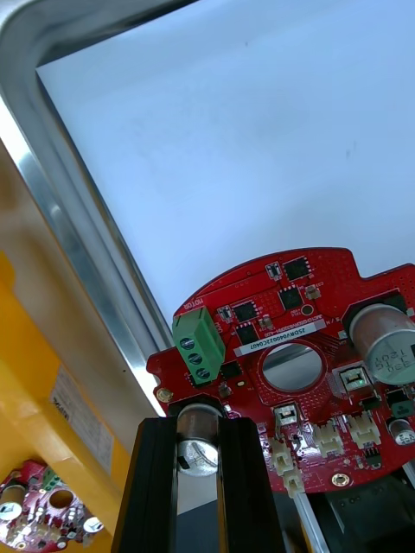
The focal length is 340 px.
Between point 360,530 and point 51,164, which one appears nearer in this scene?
point 51,164

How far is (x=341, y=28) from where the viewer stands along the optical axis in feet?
0.57

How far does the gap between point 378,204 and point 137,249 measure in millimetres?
153

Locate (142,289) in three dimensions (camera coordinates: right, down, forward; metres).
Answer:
(-0.035, 0.013, 0.208)

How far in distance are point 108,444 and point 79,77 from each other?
0.749ft

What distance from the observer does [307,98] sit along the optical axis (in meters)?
0.18

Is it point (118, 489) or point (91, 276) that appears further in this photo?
point (118, 489)

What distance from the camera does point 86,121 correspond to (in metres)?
0.17

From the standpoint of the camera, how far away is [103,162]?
0.18m

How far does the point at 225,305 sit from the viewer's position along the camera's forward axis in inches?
4.52

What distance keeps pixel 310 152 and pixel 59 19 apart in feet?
0.46

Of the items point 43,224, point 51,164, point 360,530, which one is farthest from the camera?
point 360,530

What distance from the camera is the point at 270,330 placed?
116mm

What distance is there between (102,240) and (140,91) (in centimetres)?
7.9

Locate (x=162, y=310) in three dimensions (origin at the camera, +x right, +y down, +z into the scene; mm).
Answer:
(-24, 27, 218)

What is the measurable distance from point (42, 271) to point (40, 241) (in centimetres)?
1.9

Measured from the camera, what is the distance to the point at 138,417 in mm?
256

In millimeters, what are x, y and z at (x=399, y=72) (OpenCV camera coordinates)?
(111, -109, 186)

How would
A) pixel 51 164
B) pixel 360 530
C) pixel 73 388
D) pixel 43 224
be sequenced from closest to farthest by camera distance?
pixel 51 164 < pixel 43 224 < pixel 73 388 < pixel 360 530

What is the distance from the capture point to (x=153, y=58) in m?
0.17

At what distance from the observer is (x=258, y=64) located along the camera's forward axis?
6.87 inches

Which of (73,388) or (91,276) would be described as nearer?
(91,276)

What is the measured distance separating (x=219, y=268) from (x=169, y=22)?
0.433 ft
